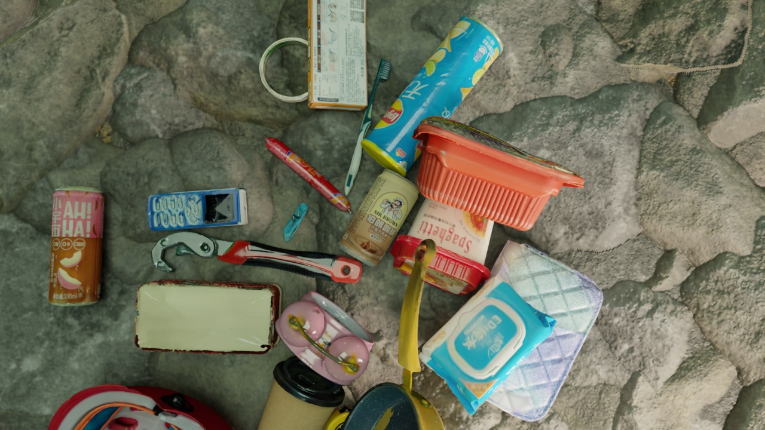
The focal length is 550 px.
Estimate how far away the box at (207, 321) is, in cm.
67.9
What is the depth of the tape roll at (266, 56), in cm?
73.1
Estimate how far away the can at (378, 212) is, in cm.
69.6
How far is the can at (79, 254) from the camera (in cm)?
69.2
